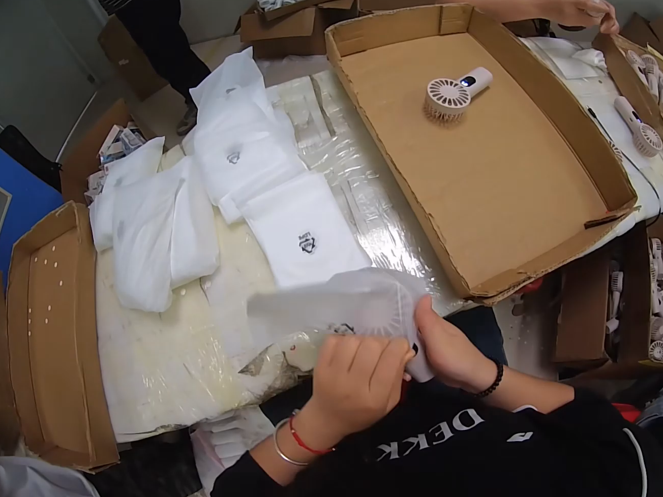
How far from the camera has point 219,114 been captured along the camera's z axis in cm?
43.7

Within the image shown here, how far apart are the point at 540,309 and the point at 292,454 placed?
1.070 meters

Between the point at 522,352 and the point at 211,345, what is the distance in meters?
1.039

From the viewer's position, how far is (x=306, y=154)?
42.6cm

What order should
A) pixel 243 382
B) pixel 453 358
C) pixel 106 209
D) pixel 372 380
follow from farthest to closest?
pixel 106 209, pixel 243 382, pixel 453 358, pixel 372 380

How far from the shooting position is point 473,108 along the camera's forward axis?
405 mm

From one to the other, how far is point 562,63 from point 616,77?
13.9 cm

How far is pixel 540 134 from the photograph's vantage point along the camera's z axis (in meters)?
0.377

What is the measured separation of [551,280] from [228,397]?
1.171 meters

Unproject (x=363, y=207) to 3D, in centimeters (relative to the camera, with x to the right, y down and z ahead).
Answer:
(4.0, -5.1, 38.6)

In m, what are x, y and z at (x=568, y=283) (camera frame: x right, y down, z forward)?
(0.742, 0.109, 0.772)

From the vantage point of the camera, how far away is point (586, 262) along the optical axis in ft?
2.294

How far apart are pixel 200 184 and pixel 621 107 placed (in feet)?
2.524

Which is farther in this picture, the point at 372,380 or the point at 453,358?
the point at 453,358

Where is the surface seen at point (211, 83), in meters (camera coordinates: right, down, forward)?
(-0.216, -0.284, 0.458)

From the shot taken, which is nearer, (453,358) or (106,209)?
(453,358)

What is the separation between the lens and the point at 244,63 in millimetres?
445

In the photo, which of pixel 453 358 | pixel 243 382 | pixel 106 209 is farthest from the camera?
pixel 106 209

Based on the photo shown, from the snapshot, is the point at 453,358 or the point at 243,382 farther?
the point at 243,382

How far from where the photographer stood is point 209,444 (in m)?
0.827

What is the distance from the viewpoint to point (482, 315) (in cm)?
49.2

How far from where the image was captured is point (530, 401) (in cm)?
25.6

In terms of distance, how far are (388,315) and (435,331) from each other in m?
0.045
